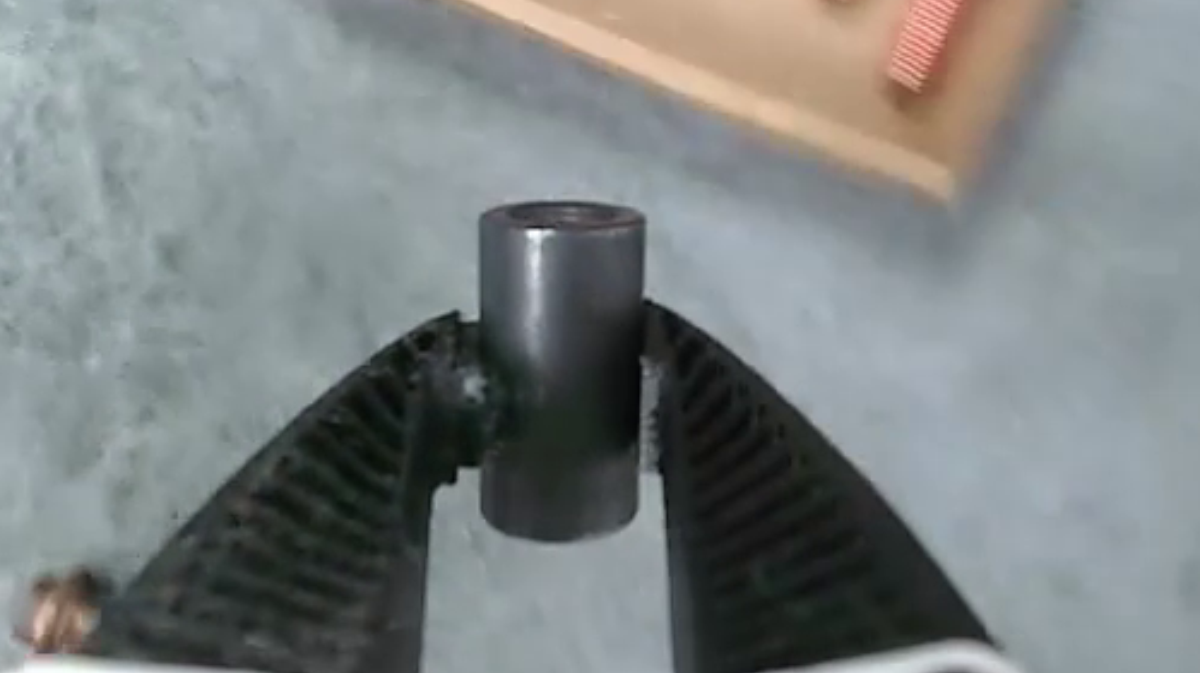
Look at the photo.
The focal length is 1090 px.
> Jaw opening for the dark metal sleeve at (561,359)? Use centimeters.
Approx. 1.8 cm.
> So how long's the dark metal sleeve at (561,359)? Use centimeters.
Approx. 3.9 cm.
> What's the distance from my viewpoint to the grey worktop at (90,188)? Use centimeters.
Approx. 24.5 cm.
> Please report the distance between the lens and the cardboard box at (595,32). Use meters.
Approx. 0.212 m.
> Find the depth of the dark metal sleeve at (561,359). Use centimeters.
Approx. 12.3 cm.
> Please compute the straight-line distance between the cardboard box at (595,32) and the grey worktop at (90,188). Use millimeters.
Approx. 122 mm.
